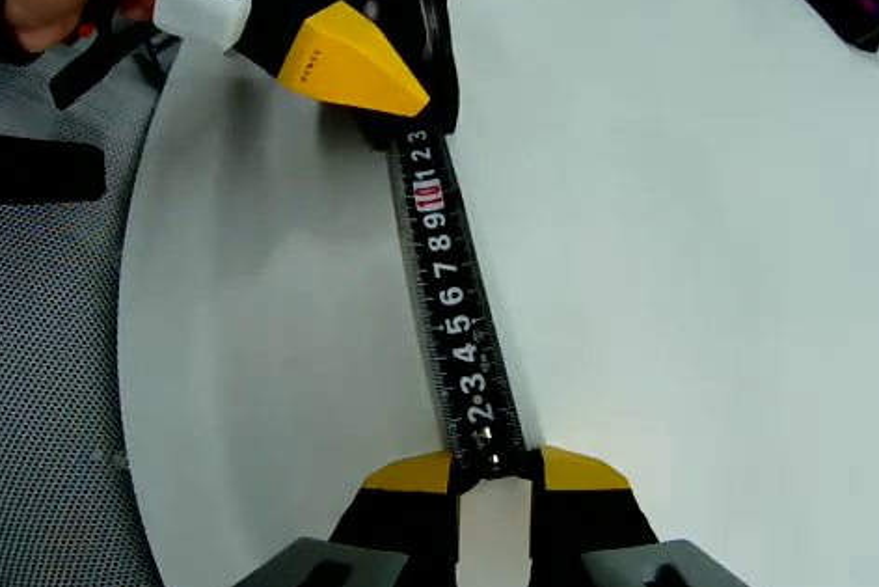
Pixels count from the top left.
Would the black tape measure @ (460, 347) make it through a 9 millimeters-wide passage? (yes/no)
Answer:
no
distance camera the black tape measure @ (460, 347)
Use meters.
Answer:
Its depth is about 0.118 meters.
